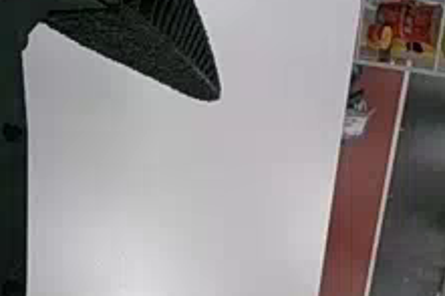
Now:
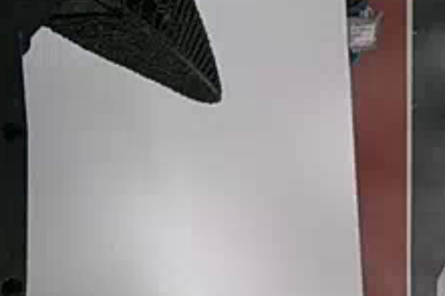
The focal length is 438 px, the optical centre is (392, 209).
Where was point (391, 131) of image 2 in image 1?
[363, 216]
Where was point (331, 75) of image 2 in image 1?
[319, 187]
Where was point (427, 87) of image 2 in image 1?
[405, 180]
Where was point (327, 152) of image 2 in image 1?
[300, 256]
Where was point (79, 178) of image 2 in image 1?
[55, 278]
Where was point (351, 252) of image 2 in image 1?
out of view
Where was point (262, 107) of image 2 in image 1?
[249, 214]
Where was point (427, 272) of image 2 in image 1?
out of view
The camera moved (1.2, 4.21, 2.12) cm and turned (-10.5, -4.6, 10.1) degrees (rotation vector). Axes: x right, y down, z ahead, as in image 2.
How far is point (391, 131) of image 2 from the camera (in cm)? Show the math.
Same point in image 1: (363, 216)
Lens distortion: small
Without the rotation = (363, 216) rotated by (10.5, 4.6, -10.1) degrees = (393, 137)
Disparity in y = 137 − 131 = 6 px, too small to triangulate
Depth by eye ≈ 310.7 cm
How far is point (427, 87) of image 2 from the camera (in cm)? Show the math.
Same point in image 1: (405, 180)
Lens distortion: small
Without the rotation = (405, 180) rotated by (10.5, 4.6, -10.1) degrees = (428, 92)
Disparity in y = 92 − 87 = 5 px, too small to triangulate
Depth by eye ≈ 356.7 cm
